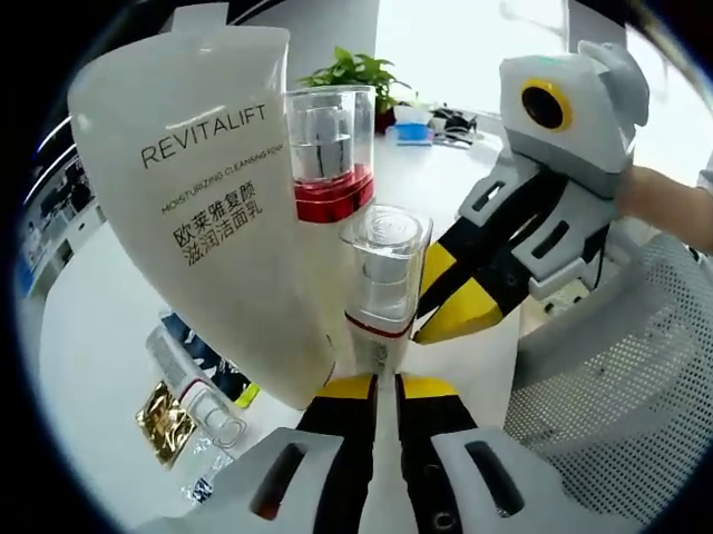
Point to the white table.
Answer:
(100,334)

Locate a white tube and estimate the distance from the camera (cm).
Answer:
(212, 211), 3.9 cm

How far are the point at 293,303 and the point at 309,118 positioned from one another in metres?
0.06

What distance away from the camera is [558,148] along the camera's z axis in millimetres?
77

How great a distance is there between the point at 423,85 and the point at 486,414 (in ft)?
7.62

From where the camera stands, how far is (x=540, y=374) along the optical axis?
0.15 meters

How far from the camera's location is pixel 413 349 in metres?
0.17

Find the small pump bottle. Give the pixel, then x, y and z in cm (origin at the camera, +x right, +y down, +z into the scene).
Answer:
[380,292], at (0.0, 0.6, 8.2)

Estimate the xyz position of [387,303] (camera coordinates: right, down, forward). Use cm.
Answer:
(0.3, 1.1, 8.5)

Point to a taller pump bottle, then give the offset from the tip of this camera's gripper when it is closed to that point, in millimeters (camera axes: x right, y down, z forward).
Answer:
(326, 150), offset (-15, -93, -52)

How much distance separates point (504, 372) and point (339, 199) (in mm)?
172

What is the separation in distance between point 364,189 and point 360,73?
860 mm

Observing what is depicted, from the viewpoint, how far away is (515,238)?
0.342ft

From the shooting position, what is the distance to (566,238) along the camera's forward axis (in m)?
0.08

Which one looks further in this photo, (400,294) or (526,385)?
(526,385)

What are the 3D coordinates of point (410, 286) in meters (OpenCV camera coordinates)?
(0.011, 0.004, 0.083)

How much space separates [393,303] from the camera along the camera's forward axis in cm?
8.5

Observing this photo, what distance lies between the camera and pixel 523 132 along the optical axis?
92 mm

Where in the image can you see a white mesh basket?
(624,378)

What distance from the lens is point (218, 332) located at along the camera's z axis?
5.1 cm

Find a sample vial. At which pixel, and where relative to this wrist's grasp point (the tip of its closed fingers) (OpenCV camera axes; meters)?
[206,397], offset (-0.112, 0.032, -0.015)

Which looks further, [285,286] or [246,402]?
[246,402]

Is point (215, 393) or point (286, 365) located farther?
point (215, 393)
